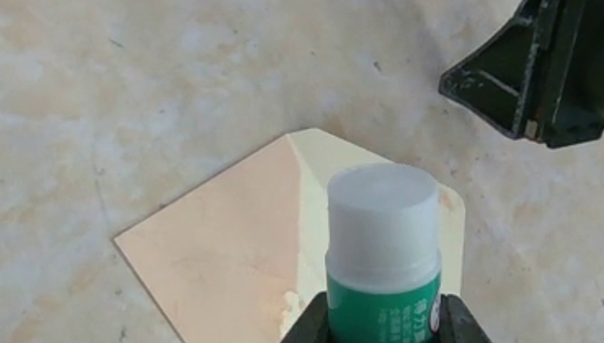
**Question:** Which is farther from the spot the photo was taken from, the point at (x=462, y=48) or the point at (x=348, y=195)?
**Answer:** the point at (x=462, y=48)

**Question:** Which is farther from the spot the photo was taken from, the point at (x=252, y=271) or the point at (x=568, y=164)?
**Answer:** the point at (x=568, y=164)

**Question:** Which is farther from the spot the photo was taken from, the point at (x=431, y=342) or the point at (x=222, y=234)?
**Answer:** the point at (x=222, y=234)

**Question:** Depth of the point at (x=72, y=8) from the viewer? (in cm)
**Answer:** around 36.4 centimeters

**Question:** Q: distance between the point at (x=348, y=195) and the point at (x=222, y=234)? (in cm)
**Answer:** around 26.2 centimeters

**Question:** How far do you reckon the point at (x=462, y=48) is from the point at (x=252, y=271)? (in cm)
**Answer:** around 22.5 centimeters

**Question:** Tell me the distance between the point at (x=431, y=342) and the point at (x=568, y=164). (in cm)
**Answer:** around 42.3 centimeters

